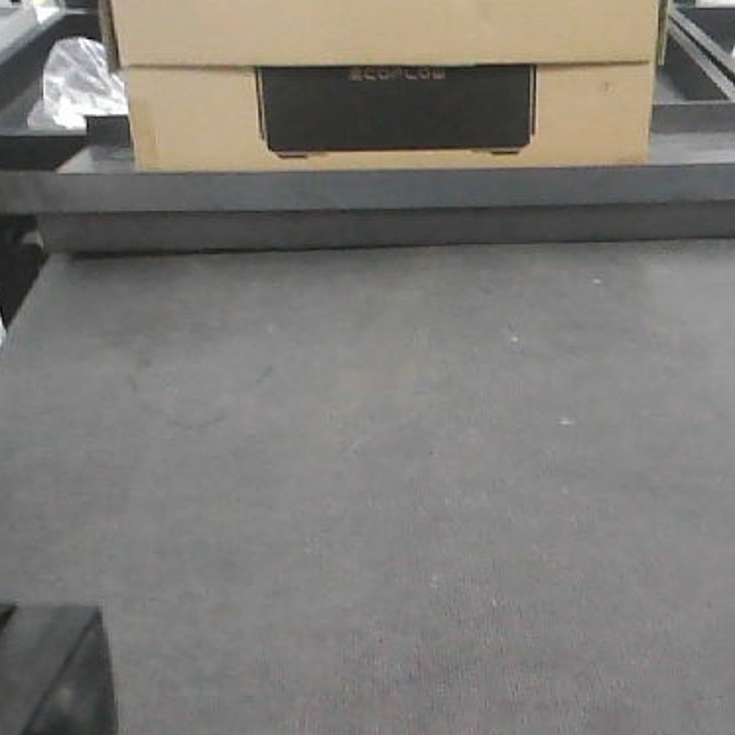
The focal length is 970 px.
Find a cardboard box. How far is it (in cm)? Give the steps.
Position in the image: (267, 62)
Endpoints: (121, 62), (653, 62)
Size in the image = 653 - 121 = 532 px
Physical size ~ 45.7 cm
Depth = focal length * physical size / size in the image = 970 * 45.7 / 532 = 83.3 cm
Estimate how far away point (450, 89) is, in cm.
85.3
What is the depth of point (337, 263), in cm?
87.8
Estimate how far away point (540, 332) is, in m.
0.784
